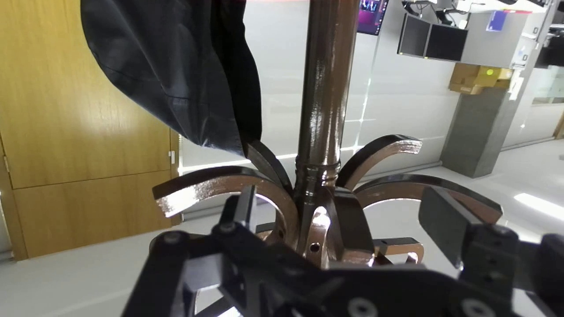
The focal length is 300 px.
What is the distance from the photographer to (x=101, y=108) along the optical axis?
74.44 inches

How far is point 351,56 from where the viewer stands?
9.54 inches

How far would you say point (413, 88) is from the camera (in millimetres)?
3561

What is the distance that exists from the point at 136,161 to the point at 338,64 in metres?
2.146

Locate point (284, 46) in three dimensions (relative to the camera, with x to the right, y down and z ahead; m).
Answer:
(0.061, -0.922, 2.498)

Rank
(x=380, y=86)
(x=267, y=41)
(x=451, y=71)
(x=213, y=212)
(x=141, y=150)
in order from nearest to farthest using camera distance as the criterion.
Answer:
(x=141, y=150) → (x=267, y=41) → (x=213, y=212) → (x=380, y=86) → (x=451, y=71)

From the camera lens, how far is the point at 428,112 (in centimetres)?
388.4

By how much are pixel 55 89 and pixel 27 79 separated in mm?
132

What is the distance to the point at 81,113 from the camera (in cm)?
184.1

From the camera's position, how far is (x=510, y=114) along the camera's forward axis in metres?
3.986

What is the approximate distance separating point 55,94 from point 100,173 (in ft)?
1.817

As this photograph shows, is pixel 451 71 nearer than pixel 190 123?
No

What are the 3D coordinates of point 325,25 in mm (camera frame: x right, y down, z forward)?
(37, -101, 230)

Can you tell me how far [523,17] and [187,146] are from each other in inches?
144.47

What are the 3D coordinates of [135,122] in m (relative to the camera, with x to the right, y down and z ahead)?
(-0.952, -0.242, 2.029)

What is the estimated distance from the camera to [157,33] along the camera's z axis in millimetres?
305

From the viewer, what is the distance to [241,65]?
1.009 ft

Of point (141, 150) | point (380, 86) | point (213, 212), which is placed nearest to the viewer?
point (141, 150)

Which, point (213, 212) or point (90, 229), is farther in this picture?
point (213, 212)

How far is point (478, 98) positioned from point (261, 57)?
3.164 meters

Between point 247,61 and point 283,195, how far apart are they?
0.142 m

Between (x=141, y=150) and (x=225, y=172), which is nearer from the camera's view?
(x=225, y=172)

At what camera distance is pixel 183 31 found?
11.65 inches
